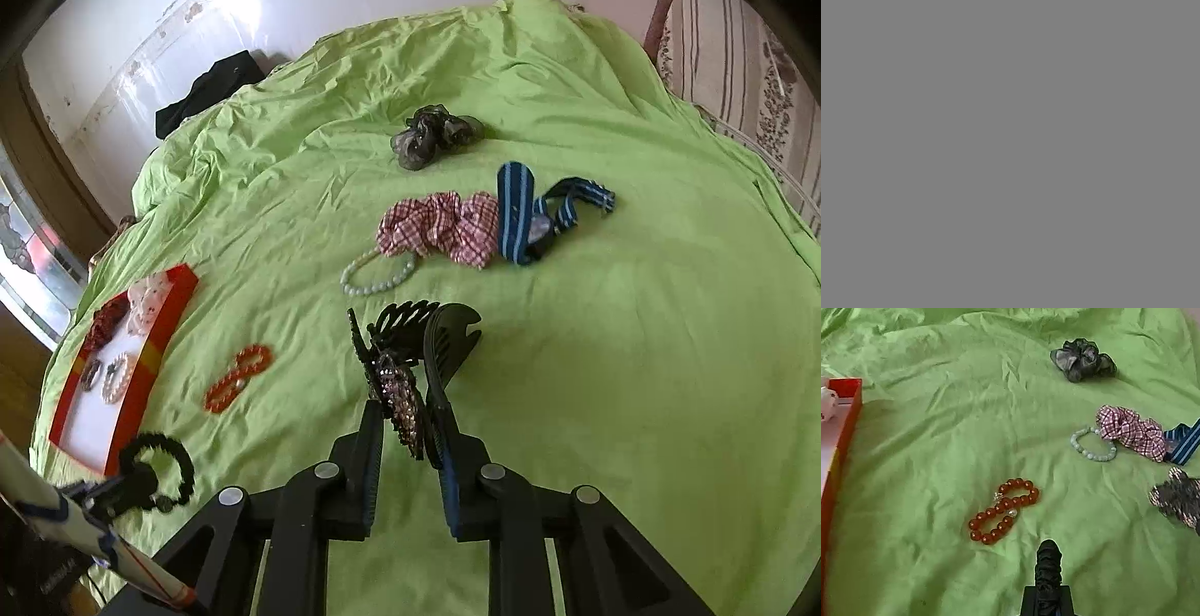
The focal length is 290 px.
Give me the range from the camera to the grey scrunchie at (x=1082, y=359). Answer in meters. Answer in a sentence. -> Seen from the camera, the grey scrunchie at (x=1082, y=359) lies at a depth of 0.424 metres.
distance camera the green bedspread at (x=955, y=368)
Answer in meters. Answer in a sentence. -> Measured from the camera, the green bedspread at (x=955, y=368) is 0.369 metres away.
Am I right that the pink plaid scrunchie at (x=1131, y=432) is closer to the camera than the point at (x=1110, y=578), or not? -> nope
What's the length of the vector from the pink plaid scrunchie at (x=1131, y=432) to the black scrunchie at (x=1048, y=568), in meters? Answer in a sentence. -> A straight line from the pink plaid scrunchie at (x=1131, y=432) to the black scrunchie at (x=1048, y=568) would be 0.229 metres long.
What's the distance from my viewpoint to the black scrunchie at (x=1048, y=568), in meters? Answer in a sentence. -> By my estimate, the black scrunchie at (x=1048, y=568) is 0.126 metres from the camera.
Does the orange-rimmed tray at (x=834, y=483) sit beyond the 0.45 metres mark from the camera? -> nope
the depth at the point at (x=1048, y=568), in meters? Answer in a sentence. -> From the viewpoint of this photo, the point at (x=1048, y=568) is 0.126 metres away.
